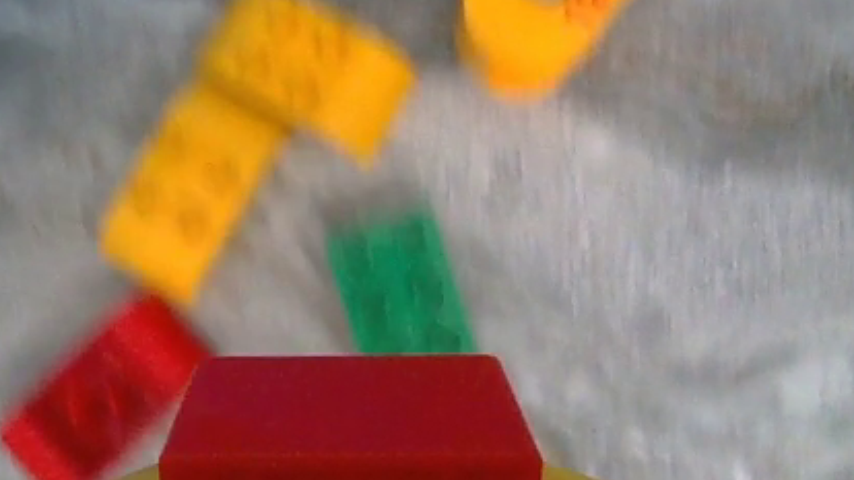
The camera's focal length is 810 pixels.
Question: Up or down in the image: which way must the orange-yellow brick at (312, 69) move to reach the green brick at (390, 264)?
[A] up
[B] down
Answer: [B] down

Question: Is the orange-yellow brick at (312, 69) too wide to be grasped by fingers that can open only to 0.08 m?
[A] No
[B] Yes
Answer: [A] No

